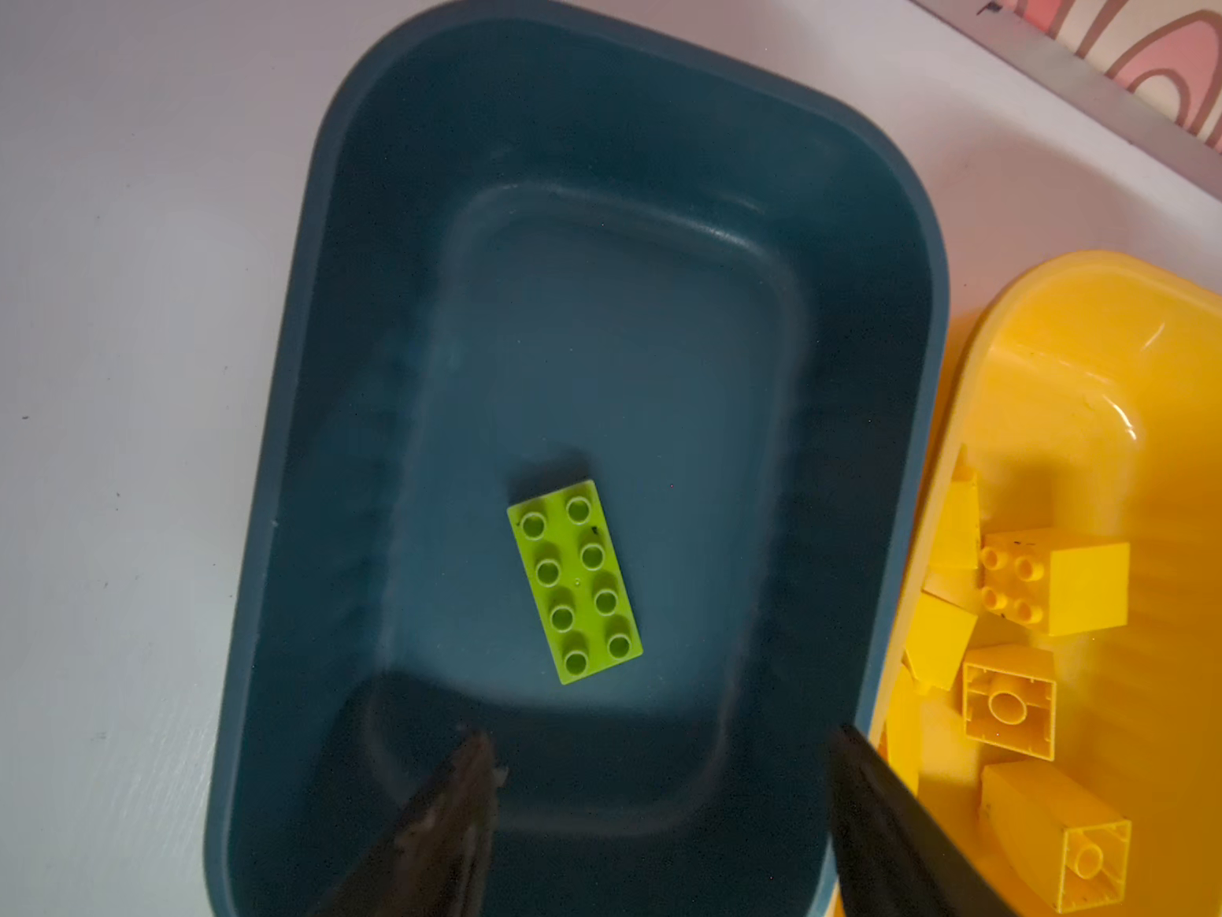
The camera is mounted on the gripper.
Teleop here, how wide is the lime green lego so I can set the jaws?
31 millimeters.
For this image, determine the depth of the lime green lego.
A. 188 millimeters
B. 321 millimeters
A.
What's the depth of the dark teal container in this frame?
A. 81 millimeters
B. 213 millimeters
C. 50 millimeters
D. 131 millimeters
D.
